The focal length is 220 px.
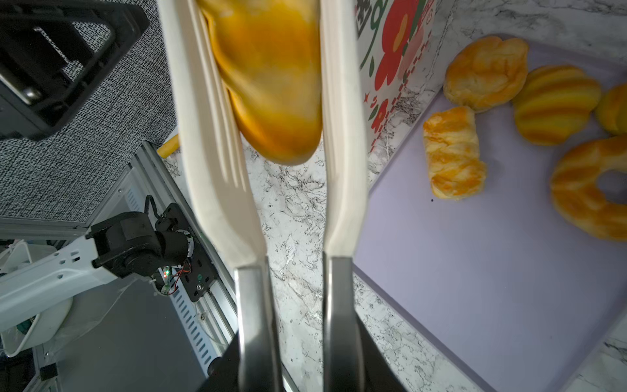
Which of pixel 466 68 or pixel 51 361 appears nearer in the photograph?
pixel 466 68

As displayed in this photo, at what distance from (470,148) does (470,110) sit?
1.96 inches

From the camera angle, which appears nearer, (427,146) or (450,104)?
(427,146)

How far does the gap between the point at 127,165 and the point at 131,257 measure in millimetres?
379

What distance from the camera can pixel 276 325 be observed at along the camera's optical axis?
2.50 inches

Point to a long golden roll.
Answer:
(271, 78)

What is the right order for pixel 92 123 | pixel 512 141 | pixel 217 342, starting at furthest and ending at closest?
pixel 92 123, pixel 217 342, pixel 512 141

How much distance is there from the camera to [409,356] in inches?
11.22

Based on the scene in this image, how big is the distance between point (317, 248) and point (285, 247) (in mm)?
59

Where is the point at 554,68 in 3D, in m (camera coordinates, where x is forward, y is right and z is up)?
(0.254, 0.290, 0.132)

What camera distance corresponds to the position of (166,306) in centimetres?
45.2

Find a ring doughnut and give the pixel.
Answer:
(576, 190)

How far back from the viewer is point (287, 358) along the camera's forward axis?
1.122ft

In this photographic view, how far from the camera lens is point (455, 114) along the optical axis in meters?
0.282

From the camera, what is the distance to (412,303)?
29.3 cm

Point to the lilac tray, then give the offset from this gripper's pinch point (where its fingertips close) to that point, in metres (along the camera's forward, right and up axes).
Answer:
(491, 255), offset (0.177, 0.231, -0.025)

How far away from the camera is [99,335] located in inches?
19.87

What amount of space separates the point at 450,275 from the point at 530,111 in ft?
0.683

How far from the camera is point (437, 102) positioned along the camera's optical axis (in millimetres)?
330

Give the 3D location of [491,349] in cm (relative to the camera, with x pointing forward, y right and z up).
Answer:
(25.5, 21.7, -17.3)
